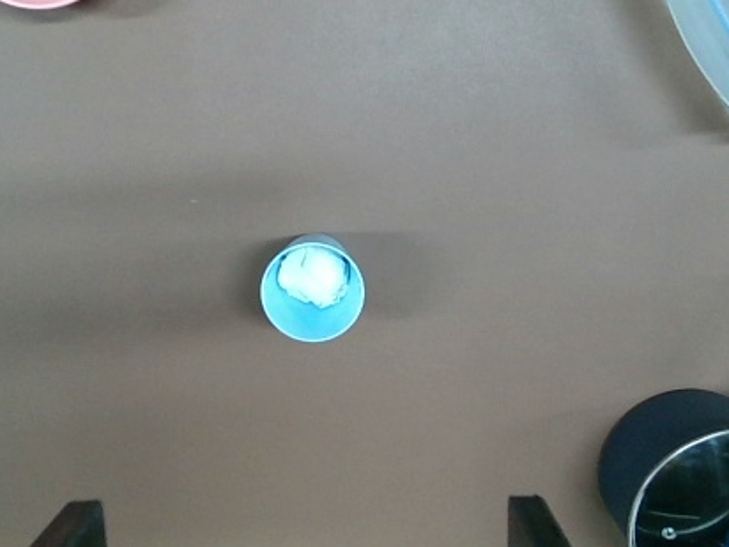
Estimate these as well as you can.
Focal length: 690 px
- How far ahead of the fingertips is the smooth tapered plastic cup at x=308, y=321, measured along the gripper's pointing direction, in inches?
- 15.3 in.
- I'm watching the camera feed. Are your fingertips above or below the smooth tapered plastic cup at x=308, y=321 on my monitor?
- Below.
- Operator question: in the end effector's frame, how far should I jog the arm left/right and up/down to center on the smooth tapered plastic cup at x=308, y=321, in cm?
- 2.3 cm to the left, then 3.7 cm down.
